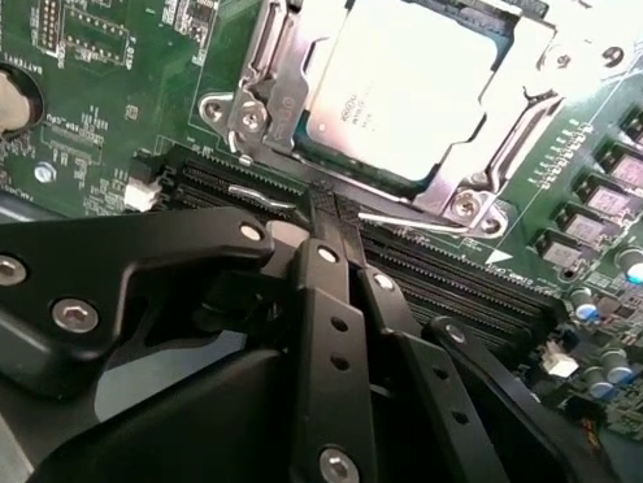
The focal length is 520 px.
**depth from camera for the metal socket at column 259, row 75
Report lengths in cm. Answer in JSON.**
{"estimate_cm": 14.4}

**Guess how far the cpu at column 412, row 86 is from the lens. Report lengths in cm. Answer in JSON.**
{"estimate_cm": 14.0}

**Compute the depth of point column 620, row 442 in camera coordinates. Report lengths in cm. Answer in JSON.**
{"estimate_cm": 21.2}

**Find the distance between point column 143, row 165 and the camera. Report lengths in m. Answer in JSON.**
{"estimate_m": 0.150}

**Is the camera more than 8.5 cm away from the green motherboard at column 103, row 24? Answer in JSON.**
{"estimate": true}

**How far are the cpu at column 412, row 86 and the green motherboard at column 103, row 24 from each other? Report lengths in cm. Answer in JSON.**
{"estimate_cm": 9.1}

